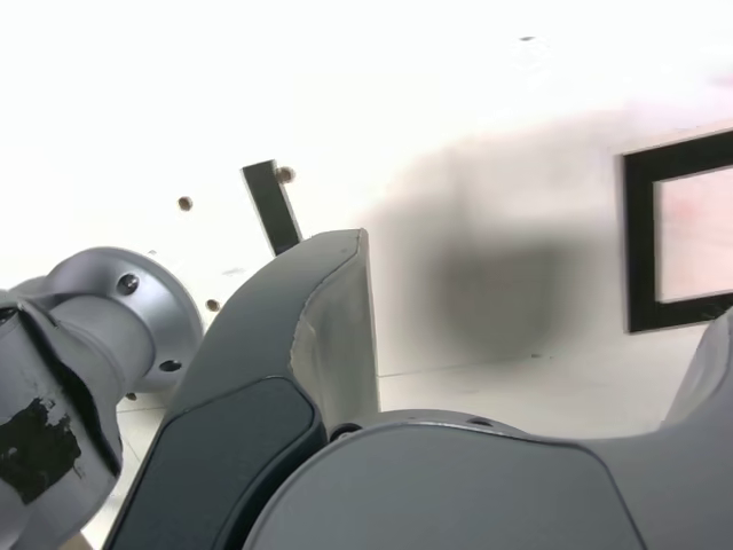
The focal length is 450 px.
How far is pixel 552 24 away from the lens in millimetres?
198

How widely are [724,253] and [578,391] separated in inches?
4.33

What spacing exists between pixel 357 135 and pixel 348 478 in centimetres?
19.9

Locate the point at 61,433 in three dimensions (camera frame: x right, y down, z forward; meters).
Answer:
(-0.141, 0.074, 0.207)

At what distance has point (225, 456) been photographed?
0.063 meters

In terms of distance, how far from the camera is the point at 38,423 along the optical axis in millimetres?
197

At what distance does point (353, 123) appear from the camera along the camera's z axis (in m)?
0.227

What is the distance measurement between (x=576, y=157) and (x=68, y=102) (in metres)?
0.269

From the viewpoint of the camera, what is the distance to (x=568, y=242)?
239 mm

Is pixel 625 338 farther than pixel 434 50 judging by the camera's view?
Yes

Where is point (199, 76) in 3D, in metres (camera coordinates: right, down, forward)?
(-0.083, -0.102, 0.227)

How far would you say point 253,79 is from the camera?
0.224 meters

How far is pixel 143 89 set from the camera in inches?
9.17

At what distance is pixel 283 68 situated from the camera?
220 mm

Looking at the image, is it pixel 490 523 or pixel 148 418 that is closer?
pixel 490 523

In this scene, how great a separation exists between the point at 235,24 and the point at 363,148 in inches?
3.35

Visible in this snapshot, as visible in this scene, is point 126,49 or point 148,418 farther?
point 148,418

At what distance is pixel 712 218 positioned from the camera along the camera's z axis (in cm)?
22.5

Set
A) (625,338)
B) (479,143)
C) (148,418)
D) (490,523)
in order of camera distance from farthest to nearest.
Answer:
1. (148,418)
2. (625,338)
3. (479,143)
4. (490,523)

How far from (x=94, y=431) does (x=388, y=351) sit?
16.6 centimetres

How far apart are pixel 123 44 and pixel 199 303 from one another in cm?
14.9

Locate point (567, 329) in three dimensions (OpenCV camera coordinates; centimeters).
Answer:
(12.0, 3.2, 26.1)

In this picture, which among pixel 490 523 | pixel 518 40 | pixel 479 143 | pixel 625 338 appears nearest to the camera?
pixel 490 523
